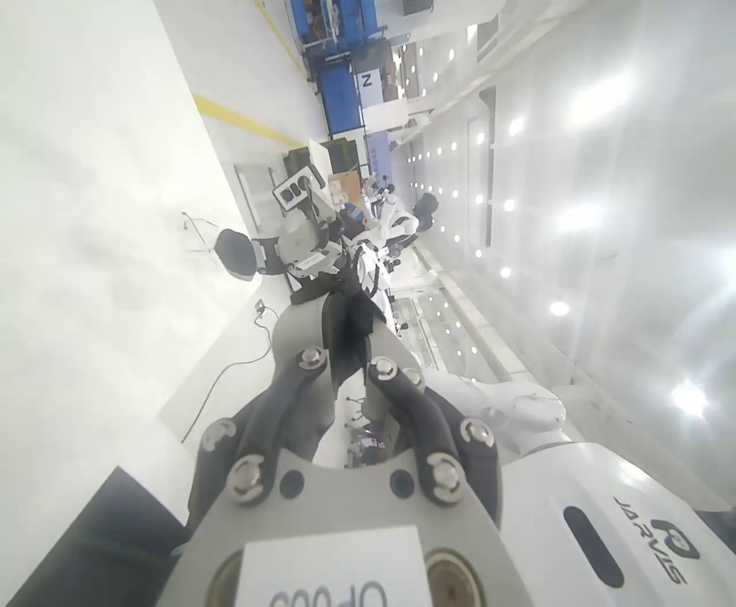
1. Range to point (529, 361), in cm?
635.4 cm.
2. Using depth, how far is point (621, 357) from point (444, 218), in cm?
510.7 cm.
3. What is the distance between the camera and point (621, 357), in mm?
4565 mm.
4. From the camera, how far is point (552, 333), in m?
5.701 m.
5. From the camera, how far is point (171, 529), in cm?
61.1 cm.
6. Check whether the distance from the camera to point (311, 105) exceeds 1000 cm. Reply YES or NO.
NO.
